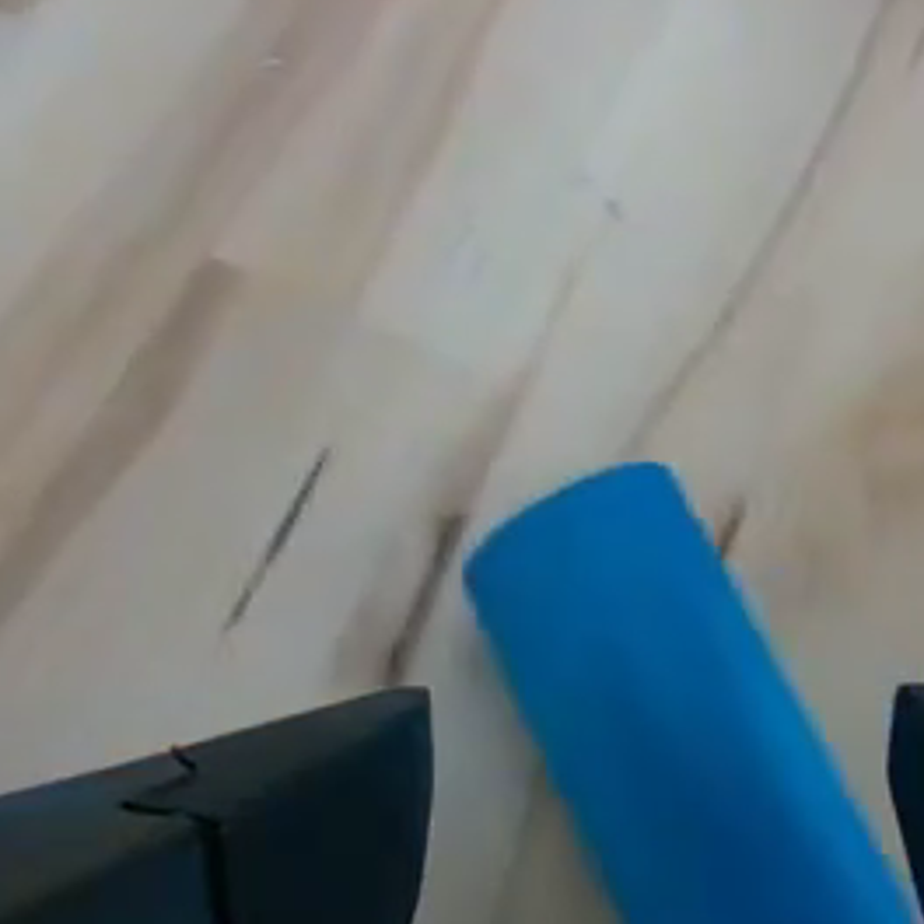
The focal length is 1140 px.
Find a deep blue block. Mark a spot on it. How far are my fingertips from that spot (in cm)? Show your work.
Where the fingertips would meet: pixel (662, 743), depth ≈ 11.0 cm
Deep blue block: pixel (687, 754), depth ≈ 12.4 cm
Forward = object depth - fingertip depth = 12.4 - 11.0 = 1.4 cm
Right of the fingertips ≈ 0.4 cm
Down from the fingertips ≈ 0.4 cm
Distance = √(forward² + right² + down²) = √(1.4² + 0.4² + 0.4²) = 1.5 cm
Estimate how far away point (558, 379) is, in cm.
15.8
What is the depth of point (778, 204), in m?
0.176
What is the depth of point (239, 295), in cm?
15.6
